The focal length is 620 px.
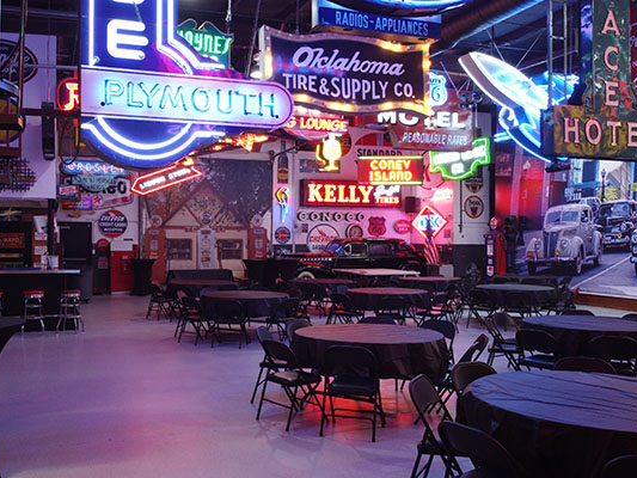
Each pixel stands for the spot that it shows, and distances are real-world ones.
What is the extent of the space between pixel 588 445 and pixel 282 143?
16693 mm

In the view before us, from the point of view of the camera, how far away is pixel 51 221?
11.9m

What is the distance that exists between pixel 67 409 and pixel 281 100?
3.39 meters

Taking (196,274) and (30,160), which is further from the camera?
(196,274)

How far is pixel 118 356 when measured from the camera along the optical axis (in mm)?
8252

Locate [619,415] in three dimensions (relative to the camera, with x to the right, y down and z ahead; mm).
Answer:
(1473, 863, 3024)

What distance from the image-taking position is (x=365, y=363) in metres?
4.84

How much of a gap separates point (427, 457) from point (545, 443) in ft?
5.79

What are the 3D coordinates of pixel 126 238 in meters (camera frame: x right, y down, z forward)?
(-5.40, -0.02, 17.60)

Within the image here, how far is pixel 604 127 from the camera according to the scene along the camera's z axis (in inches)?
236

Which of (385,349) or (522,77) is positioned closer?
(385,349)

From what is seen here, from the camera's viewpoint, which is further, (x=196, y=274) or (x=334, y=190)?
(x=334, y=190)

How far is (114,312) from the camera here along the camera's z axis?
519 inches

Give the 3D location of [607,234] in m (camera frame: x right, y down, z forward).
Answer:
(6.49, -0.09, 13.88)

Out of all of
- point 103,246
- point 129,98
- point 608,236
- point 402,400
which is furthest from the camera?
point 103,246

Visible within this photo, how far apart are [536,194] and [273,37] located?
1212 centimetres

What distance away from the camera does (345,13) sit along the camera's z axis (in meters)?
6.23

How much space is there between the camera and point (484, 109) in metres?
18.7

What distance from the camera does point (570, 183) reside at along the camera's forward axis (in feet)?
49.6

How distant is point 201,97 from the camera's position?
513 centimetres

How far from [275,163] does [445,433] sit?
16.2 metres

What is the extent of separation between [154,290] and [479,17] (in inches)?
293

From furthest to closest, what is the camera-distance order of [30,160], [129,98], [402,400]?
1. [30,160]
2. [402,400]
3. [129,98]
